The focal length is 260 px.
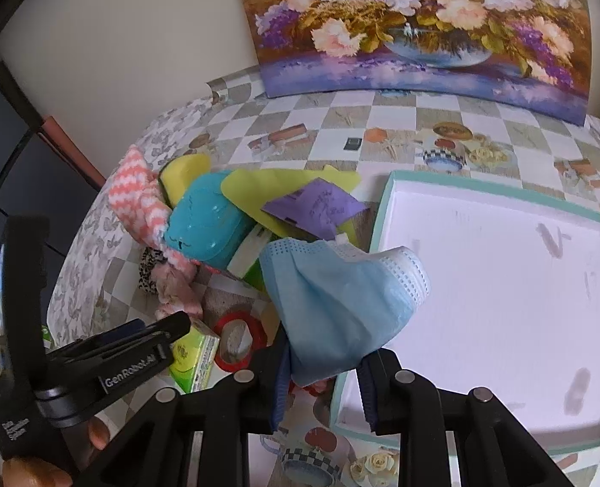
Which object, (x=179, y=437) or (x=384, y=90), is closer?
(x=179, y=437)

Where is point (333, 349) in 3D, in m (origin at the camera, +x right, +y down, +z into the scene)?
(0.013, 0.041, 0.096)

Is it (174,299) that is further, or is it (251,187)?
(174,299)

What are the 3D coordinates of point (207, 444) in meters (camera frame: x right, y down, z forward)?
(-0.024, 0.048, 0.047)

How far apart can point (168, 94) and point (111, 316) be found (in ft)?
2.119

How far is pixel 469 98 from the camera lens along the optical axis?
29.9cm

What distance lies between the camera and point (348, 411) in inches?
6.81

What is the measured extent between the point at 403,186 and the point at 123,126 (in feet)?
3.524

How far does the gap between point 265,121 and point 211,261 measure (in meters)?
0.306

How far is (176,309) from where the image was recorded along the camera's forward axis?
0.235 metres

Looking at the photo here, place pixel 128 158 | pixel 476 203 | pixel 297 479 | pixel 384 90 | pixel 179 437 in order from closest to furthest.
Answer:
pixel 179 437 < pixel 297 479 < pixel 476 203 < pixel 128 158 < pixel 384 90

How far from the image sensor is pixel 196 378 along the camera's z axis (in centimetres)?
20.1

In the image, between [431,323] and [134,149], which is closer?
[431,323]

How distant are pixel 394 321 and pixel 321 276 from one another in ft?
0.118

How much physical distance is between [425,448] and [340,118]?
0.386m

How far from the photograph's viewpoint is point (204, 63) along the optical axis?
514mm

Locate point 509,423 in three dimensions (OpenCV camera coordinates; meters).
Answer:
(0.058, 0.050, 0.042)

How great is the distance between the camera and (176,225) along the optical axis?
0.211 metres

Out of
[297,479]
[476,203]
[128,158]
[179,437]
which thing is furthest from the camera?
[128,158]

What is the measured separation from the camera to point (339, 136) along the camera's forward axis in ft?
1.077

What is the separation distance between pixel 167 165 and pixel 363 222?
0.209 metres

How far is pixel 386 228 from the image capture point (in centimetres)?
23.2

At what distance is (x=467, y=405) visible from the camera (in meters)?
0.057
